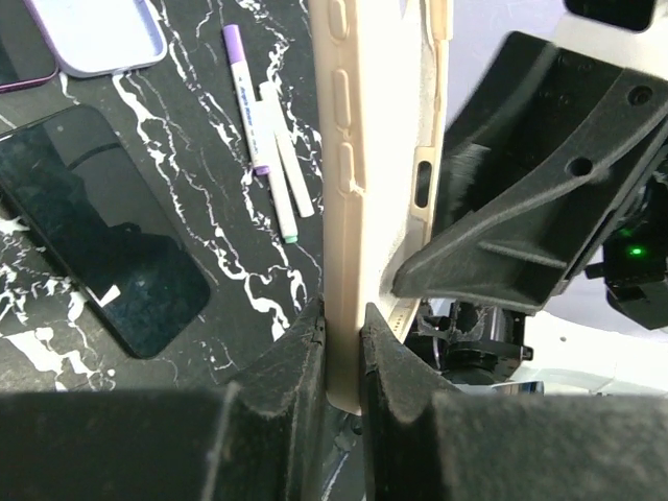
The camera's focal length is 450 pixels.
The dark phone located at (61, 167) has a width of 0.071 m.
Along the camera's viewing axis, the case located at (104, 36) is 0.278 m out.
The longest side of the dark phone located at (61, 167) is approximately 0.147 m.
